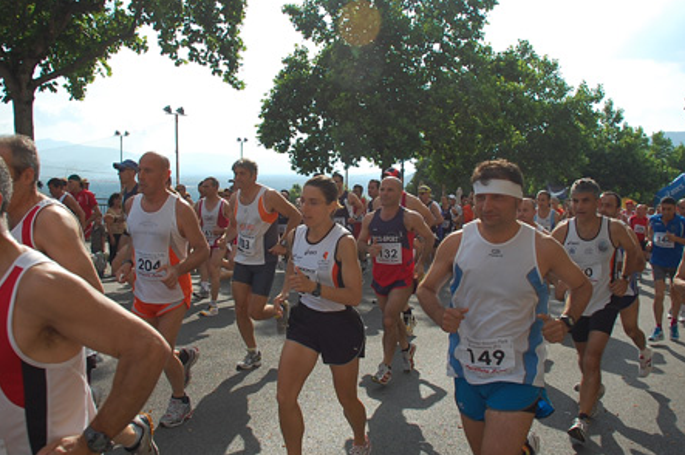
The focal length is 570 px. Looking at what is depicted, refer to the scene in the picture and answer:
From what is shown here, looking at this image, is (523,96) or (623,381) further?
(523,96)

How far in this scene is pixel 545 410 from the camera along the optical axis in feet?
11.1

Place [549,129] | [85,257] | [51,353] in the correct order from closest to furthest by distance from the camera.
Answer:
[51,353] < [85,257] < [549,129]

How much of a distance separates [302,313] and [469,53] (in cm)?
2328

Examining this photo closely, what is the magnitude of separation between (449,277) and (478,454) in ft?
3.46

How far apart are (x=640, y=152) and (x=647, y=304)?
65.1 metres

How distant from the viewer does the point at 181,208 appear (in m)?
5.08

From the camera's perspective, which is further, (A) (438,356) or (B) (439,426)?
(A) (438,356)

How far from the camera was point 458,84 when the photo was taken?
25221mm

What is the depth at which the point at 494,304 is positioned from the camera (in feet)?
11.2

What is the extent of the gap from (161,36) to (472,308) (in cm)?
1594

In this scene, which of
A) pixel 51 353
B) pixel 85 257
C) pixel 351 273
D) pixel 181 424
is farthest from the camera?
pixel 181 424

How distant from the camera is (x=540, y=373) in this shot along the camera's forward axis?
3.32m

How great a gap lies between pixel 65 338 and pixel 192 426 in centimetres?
349

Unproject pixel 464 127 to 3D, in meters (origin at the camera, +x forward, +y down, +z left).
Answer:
(26.44, -4.62, -5.63)

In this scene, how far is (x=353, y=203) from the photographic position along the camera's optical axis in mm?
16501

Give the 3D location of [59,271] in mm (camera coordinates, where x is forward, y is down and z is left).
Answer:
(1793, 138, 892)

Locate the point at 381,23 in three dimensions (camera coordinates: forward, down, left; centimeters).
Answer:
(2389, -860, -163)

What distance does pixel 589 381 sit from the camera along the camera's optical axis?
517cm

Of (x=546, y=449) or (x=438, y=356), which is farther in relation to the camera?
(x=438, y=356)

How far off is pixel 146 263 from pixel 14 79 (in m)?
14.3

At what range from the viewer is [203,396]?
18.8 ft

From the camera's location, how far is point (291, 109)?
1064 inches
